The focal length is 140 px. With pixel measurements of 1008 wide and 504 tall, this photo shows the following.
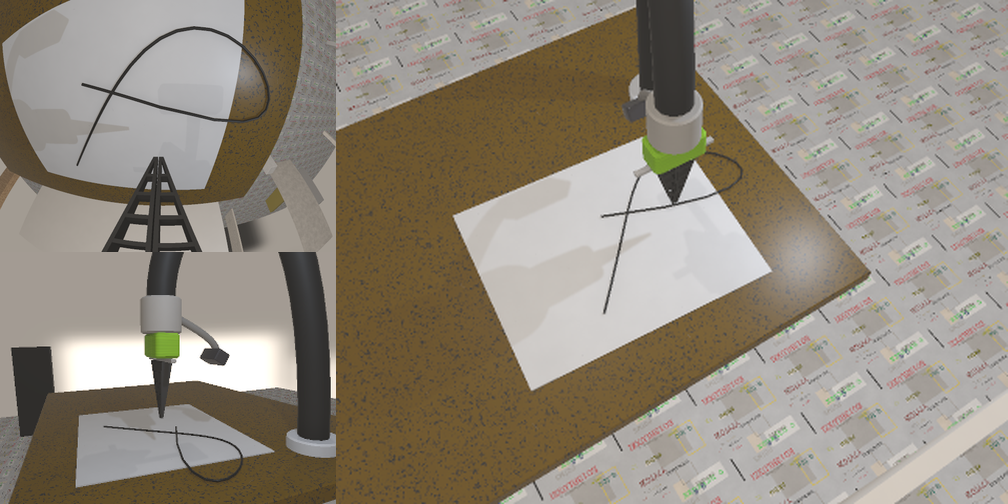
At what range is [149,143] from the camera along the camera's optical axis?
0.198m

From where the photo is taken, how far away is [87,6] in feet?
0.315

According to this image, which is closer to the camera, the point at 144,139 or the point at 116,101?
the point at 116,101

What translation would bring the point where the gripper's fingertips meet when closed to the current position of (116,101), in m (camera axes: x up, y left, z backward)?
(0.063, 0.055, -0.028)

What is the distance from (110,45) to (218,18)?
0.121 metres

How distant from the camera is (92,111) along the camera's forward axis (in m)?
0.170

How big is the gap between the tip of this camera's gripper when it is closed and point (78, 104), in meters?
0.134

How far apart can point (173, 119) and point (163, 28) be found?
11.0 centimetres

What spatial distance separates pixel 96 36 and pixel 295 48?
0.869 ft

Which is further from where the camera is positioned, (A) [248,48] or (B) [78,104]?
(B) [78,104]

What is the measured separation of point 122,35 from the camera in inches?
4.76

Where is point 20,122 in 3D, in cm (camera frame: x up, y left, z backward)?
(0.8, 32.9, -17.9)

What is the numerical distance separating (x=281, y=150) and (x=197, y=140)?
209.8 cm

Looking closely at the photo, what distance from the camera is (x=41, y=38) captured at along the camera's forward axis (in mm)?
105

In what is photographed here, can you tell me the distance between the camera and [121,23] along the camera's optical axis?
0.113m

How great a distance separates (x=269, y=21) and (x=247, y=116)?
0.457 feet

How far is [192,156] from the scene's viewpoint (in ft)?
0.697

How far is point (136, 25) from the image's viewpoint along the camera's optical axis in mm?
116

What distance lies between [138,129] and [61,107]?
0.127m

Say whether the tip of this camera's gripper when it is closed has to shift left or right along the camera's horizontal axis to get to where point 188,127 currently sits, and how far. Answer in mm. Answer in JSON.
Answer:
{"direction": "right", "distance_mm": 36}

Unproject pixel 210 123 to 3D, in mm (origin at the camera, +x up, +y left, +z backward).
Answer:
(3, -57, -180)

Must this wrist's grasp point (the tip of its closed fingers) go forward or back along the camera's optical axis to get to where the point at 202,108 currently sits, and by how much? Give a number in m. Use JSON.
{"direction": "forward", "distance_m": 0.034}

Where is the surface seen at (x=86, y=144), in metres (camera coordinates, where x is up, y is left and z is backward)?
(-0.030, 0.133, -0.197)

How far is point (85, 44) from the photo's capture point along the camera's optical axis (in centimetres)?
12.2
